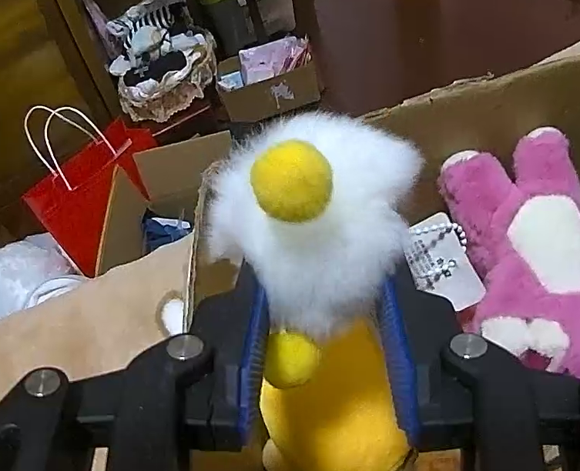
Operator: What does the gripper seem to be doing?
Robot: It seems to be picking up or putting down a fluffy white toy with yellow balls on it at a cardboard box of soft toys.
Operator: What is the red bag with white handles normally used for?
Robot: It is normally used for carrying shopping or gifts.
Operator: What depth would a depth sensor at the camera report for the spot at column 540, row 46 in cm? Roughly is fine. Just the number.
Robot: 114
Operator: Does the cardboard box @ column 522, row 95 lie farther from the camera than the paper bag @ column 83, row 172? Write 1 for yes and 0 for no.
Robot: 0
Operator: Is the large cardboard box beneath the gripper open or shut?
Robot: It is open at the top.
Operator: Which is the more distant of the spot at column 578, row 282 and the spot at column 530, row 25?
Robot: spot at column 530, row 25
